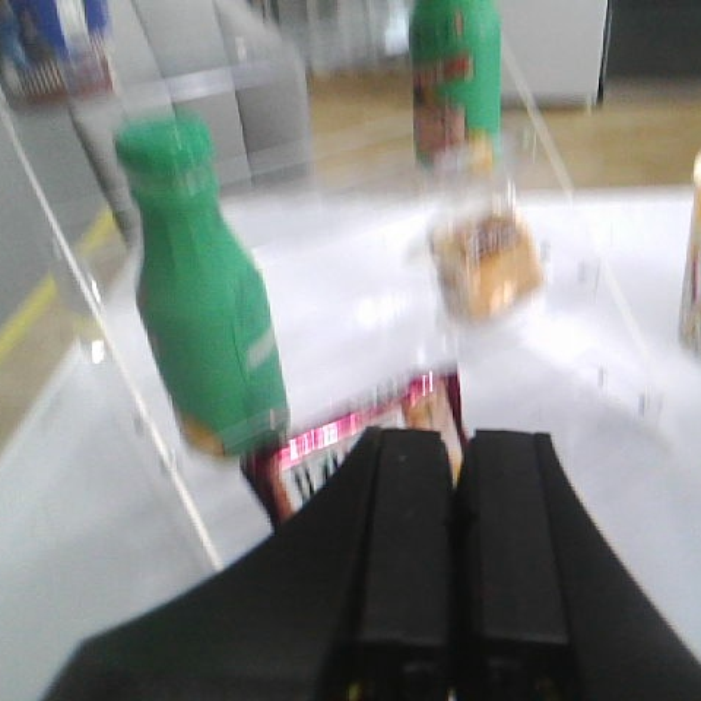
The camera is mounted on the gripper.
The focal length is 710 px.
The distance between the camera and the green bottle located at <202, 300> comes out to fourteen inches.
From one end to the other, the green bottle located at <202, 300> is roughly seven inches.
